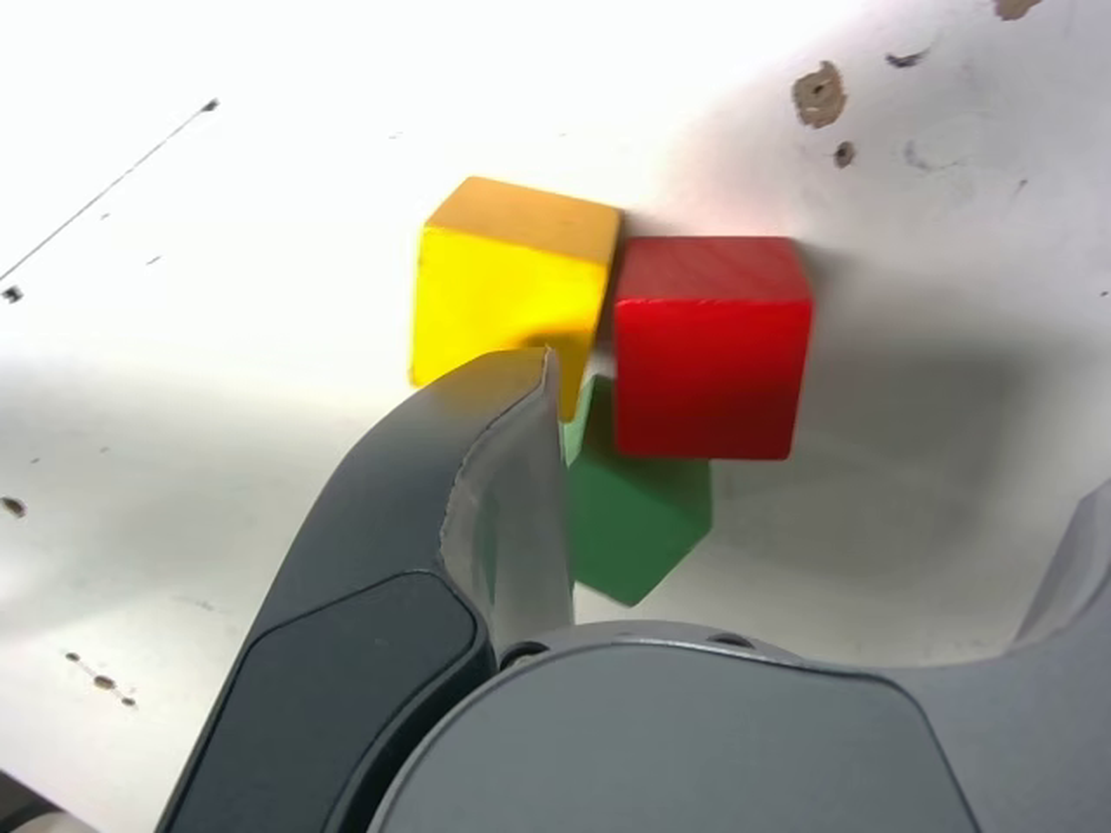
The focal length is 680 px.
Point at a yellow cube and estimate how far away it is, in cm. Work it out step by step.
Position in the image: (512, 287)
Edges: (414, 273), (598, 317)
Size in the image = sqrt((598 - 414)^2 + (317 - 273)^2) = 189 px
Physical size: about 4.0 cm
Depth = focal length * physical size / size in the image = 680 * 4.0 / 189 = 14.4 cm
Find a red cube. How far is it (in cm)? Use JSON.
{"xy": [714, 344], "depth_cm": 14.0}
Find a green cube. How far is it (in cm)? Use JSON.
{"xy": [634, 514], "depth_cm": 16.9}
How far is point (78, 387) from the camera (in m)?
0.230
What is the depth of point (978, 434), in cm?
18.7
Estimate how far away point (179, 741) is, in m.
0.360
